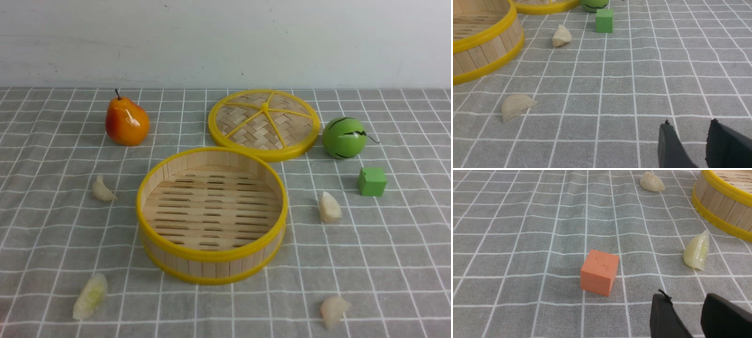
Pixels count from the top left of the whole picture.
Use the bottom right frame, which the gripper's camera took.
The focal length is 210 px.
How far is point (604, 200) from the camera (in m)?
0.384
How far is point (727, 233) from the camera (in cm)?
33.6
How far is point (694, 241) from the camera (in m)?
0.286
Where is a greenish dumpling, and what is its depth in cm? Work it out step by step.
Location: (697, 254)
Edge pixels: (686, 246), (708, 250)
Apparent span = √((708 - 686)² + (250 - 246)²) = 22 px
True span ≈ 2.9 cm
Distance from the camera = focal length × true span / apparent span = 210 × 2.9 / 22 = 27.7 cm
